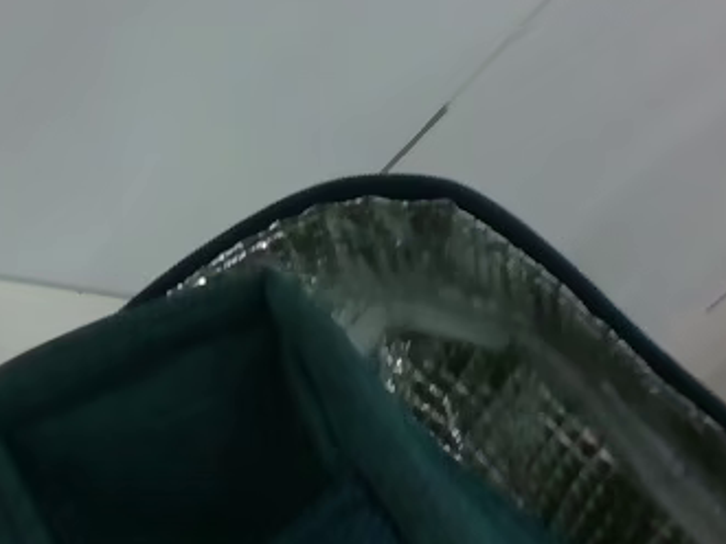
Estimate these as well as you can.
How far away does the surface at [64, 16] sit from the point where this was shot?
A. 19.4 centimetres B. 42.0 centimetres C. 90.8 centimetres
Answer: B. 42.0 centimetres
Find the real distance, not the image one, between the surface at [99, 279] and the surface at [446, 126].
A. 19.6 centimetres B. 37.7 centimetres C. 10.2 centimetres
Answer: A. 19.6 centimetres
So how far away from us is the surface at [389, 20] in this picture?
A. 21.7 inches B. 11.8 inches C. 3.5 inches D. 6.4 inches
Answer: A. 21.7 inches
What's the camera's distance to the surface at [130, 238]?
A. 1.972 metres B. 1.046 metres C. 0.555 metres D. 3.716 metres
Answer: C. 0.555 metres
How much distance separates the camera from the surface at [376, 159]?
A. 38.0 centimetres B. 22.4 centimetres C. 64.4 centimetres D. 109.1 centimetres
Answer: C. 64.4 centimetres
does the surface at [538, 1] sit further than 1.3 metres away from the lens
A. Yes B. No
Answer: B. No
